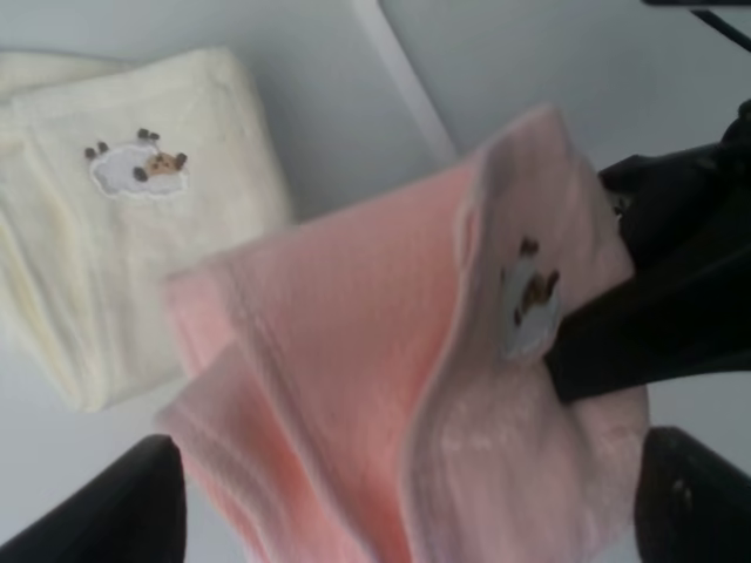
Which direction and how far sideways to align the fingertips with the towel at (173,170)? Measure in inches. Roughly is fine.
left by 3
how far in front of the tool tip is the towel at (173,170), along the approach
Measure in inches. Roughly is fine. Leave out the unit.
7
